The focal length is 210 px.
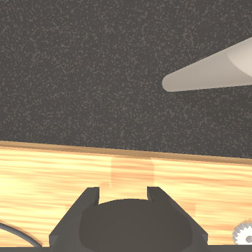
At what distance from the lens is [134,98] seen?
43.25 inches

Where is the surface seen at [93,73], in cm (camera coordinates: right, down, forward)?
(-16.8, -26.8, 107.4)

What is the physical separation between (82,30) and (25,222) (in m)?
1.005

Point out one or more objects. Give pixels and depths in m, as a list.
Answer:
- gear (246, 232): 0.233 m

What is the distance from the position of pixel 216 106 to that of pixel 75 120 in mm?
743

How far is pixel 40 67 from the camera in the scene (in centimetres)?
106.1

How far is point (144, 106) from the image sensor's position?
1105 mm

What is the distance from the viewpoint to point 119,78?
1.082m

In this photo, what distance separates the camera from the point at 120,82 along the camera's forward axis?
3.557 ft

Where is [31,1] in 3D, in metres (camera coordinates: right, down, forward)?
(-0.465, -0.617, 1.016)

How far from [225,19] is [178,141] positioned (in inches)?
25.56

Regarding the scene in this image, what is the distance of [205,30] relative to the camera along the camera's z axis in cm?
106.3

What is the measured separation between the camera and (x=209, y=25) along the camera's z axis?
105.9 centimetres

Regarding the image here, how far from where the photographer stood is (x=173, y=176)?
0.755 ft

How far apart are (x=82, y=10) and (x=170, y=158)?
3.400 feet
